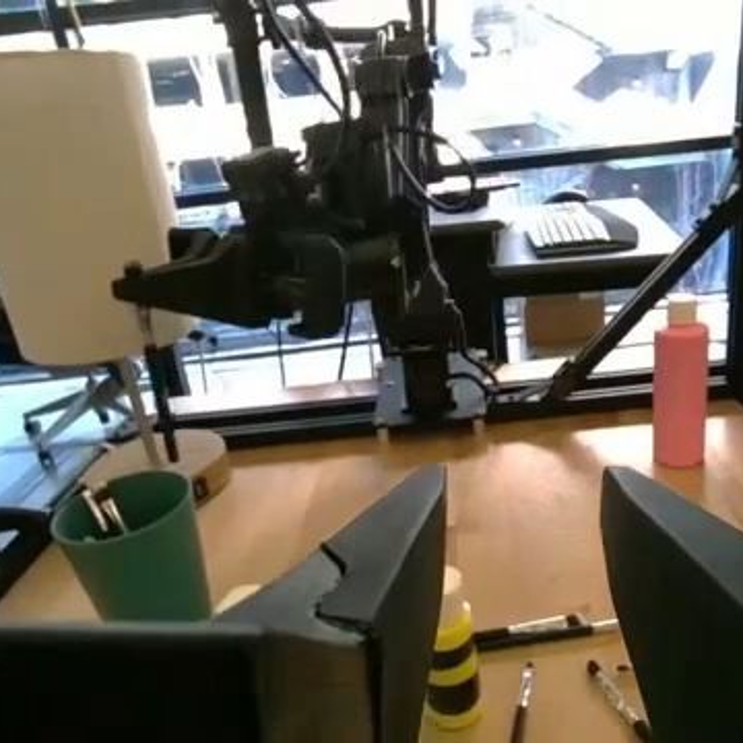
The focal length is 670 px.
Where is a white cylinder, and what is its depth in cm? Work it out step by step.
Location: (44, 112)
Endpoints: (29, 51), (98, 362)
Size in the image = √((98 − 29)² + (362 − 51)²) = 319 px
True size ≈ 24.4 cm
Distance from the camera = focal length × true size / size in the image = 670 × 24.4 / 319 = 51.2 cm
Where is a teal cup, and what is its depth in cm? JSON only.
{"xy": [139, 568], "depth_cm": 41.2}
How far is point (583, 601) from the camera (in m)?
0.485
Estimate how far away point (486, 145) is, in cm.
332.6
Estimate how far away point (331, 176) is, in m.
0.484
